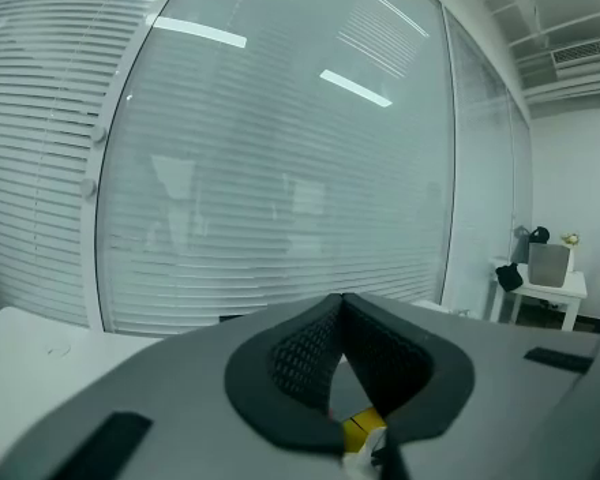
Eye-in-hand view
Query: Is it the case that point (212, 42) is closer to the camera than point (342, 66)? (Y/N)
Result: Y
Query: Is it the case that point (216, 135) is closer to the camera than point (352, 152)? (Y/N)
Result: Y
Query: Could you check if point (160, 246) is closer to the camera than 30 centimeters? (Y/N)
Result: N
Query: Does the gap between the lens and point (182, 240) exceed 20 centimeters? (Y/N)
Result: Y
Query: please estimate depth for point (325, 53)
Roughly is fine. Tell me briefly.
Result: Estimated at 40 centimeters.
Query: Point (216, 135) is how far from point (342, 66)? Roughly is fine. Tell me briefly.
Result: Around 39 centimeters.
